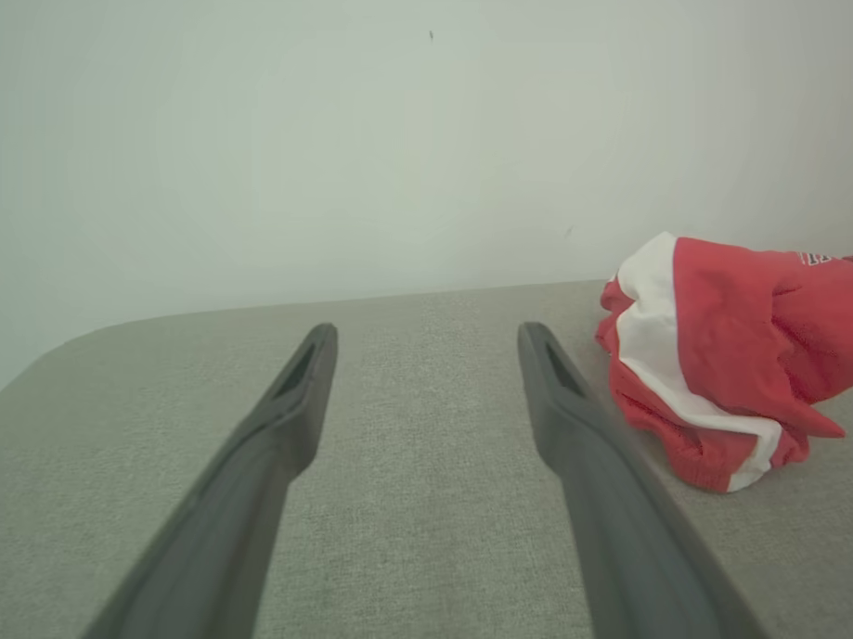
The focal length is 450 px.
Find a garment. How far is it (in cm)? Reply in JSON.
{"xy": [756, 342], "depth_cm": 22.0}
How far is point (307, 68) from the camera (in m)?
0.492
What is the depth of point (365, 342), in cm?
37.2
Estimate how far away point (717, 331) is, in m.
0.230
